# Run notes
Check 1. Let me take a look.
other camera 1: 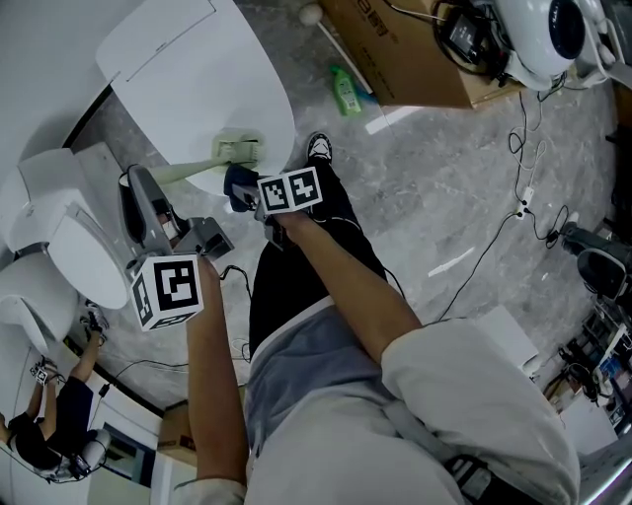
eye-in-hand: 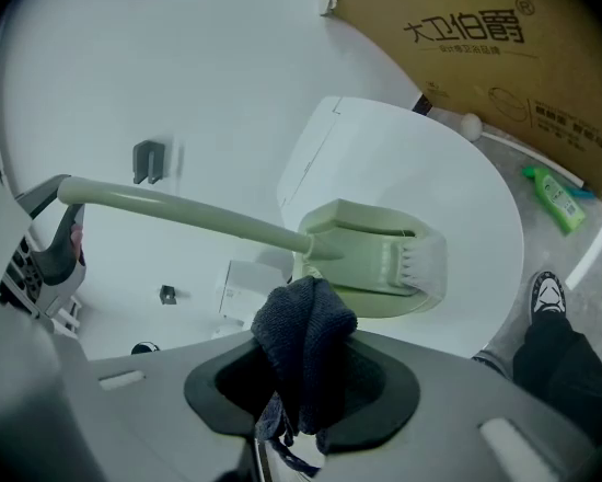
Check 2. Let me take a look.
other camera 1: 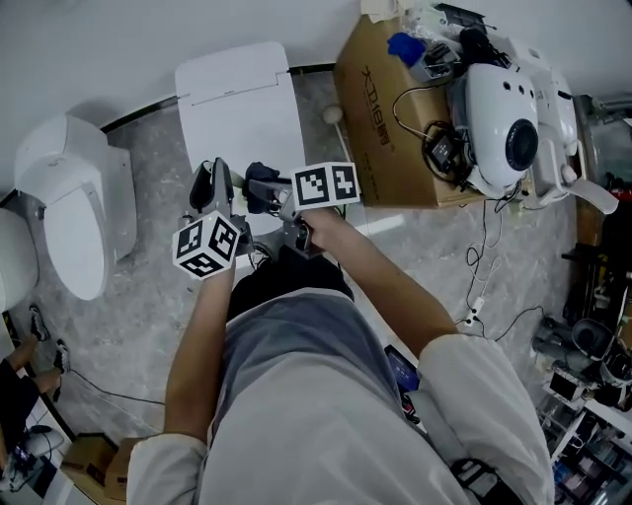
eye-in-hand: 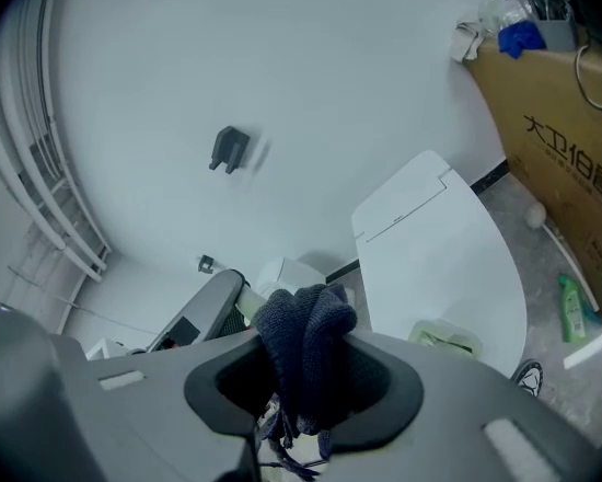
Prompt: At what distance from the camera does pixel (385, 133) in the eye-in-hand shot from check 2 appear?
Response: Somewhere near 51.7 centimetres.

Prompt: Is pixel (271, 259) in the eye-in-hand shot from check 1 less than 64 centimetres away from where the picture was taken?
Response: nope

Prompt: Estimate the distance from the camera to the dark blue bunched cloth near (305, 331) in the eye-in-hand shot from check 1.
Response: It's 8.1 centimetres away.

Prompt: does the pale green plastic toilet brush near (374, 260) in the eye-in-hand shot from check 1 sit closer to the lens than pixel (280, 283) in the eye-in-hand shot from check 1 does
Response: yep

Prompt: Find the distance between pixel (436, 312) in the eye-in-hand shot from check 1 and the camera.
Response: Maybe 13.0 centimetres.

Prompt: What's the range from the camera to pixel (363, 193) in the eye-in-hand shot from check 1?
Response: Maybe 25.2 centimetres.

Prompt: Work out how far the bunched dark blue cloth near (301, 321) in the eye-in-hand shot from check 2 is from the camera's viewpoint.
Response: Estimated at 8.4 centimetres.

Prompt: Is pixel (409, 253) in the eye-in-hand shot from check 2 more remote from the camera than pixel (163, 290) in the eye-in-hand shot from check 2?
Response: nope

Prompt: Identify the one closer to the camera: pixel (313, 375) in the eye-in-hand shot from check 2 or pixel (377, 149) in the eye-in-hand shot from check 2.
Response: Looks like pixel (313, 375) in the eye-in-hand shot from check 2.

